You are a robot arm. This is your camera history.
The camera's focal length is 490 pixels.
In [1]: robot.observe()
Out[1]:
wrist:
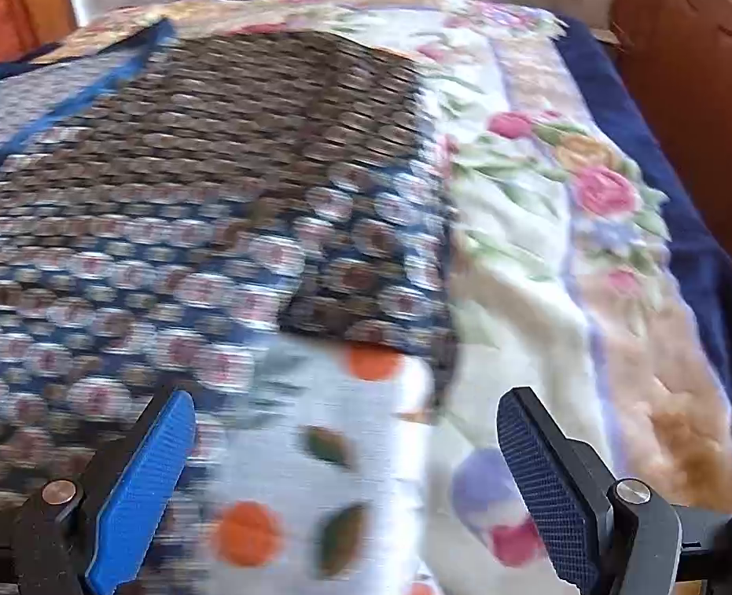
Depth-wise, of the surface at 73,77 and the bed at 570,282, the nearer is the surface at 73,77.
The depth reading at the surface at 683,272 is 53 centimetres.
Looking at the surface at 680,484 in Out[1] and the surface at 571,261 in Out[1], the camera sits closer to the surface at 680,484 in Out[1].
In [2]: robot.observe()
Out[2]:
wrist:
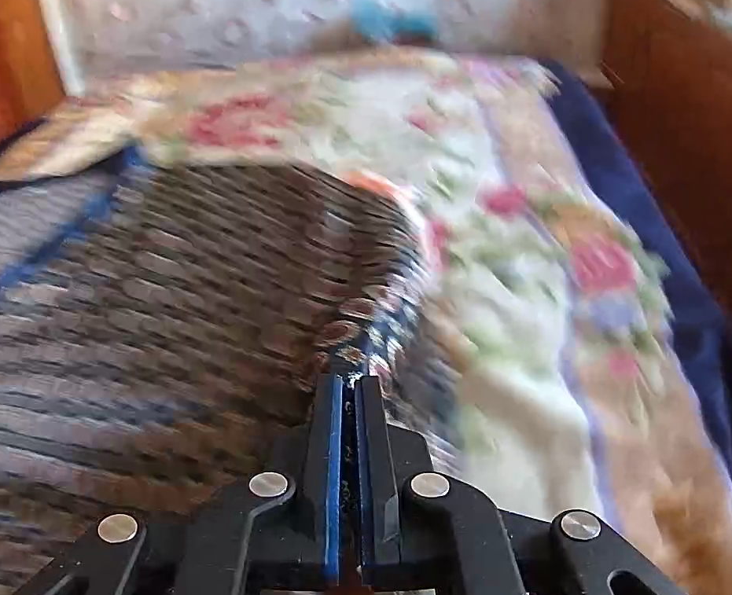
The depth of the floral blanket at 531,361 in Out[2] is 54 centimetres.
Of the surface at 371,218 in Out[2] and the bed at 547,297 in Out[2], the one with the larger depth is the bed at 547,297 in Out[2].
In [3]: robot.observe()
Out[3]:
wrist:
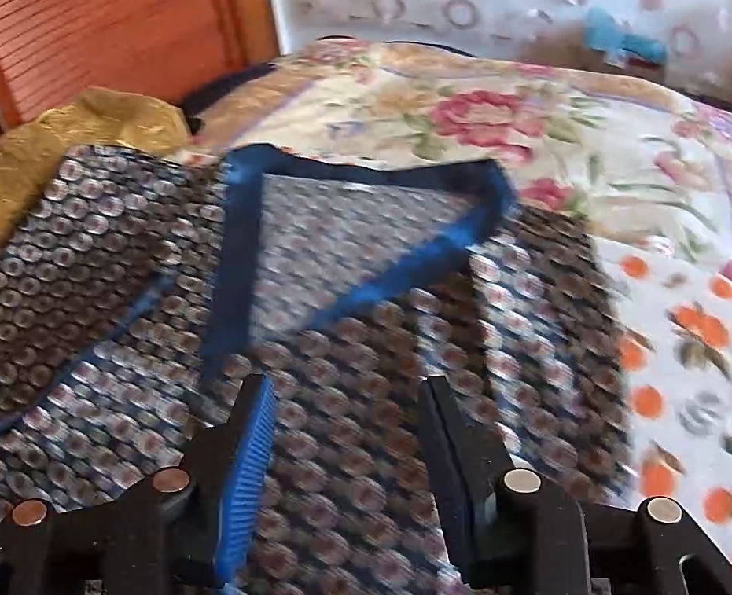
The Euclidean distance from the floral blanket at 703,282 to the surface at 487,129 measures 72 centimetres.
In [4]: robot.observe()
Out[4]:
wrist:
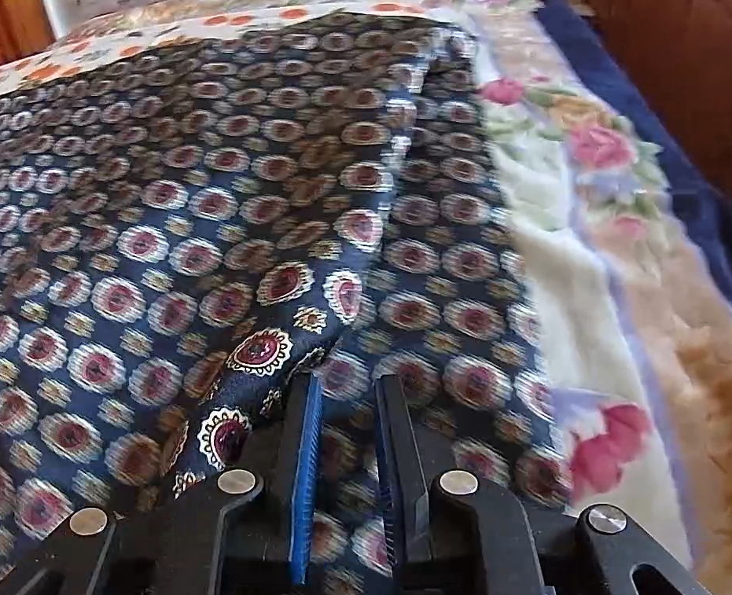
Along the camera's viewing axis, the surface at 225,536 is 7 centimetres out.
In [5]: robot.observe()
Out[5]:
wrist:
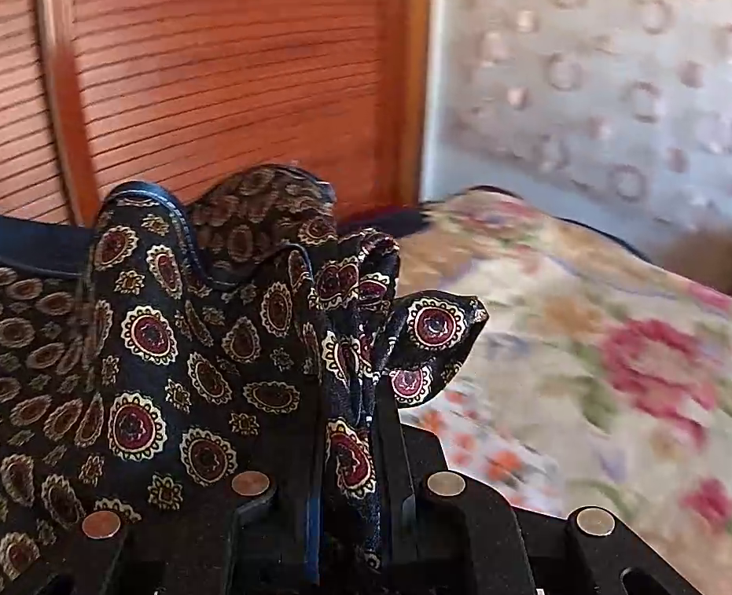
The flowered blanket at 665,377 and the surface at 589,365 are 15 centimetres apart.
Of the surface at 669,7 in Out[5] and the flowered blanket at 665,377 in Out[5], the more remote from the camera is the surface at 669,7 in Out[5].
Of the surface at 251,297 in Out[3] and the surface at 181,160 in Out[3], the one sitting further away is the surface at 181,160 in Out[3].
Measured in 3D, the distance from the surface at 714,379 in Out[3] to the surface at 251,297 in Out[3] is 31 centimetres.
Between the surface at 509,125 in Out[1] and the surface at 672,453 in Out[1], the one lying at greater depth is the surface at 509,125 in Out[1].
